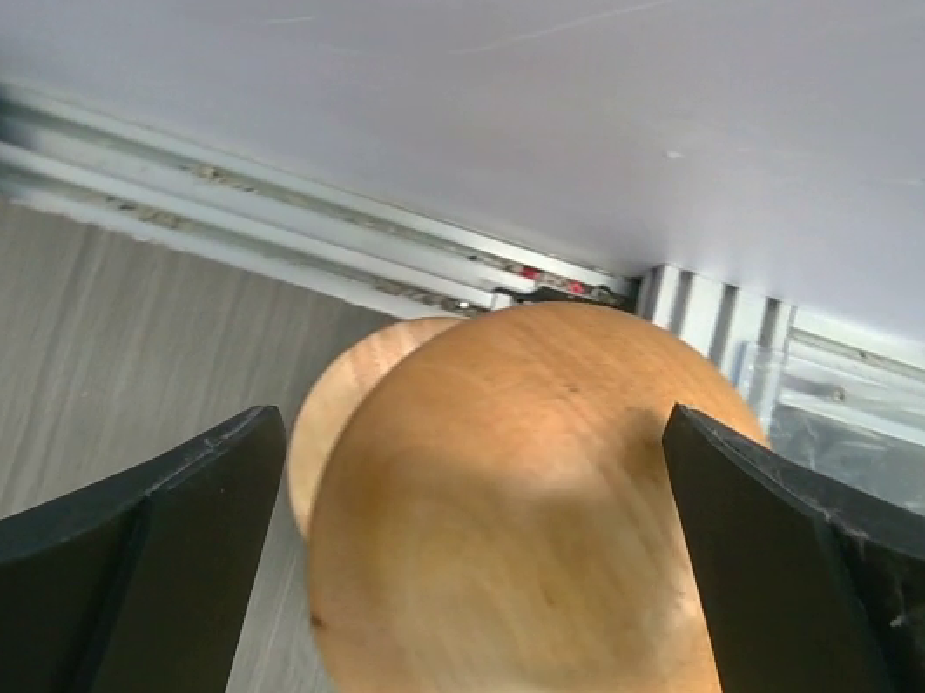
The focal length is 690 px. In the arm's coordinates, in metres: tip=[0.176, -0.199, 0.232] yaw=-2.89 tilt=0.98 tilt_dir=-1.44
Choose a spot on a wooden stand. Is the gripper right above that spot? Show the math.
Wooden stand: pixel (526, 526)
Spot straight below the gripper: (471, 424)
Error right in the picture ~ 0.011 m
Error up in the picture ~ -0.021 m
Picture right, in the arm's axes = (cos(yaw), sin(yaw)) = (cos(-2.89), sin(-2.89)) = (-0.969, -0.249)
Picture up, in the arm's axes = (-sin(yaw), cos(yaw)) = (0.249, -0.969)
Move = error right * picture right + error up * picture up = 0.011 * (-0.969, -0.249) + (-0.021) * (0.249, -0.969) = (-0.016, 0.018) m
New position = tip + move = (0.176, -0.199) + (-0.016, 0.018) = (0.160, -0.181) m
Length of the move = sqrt((-0.016)**2 + 0.018**2) = 0.024 m
Lined up (within 0.02 m)? 0.024 >= 0.02, so no
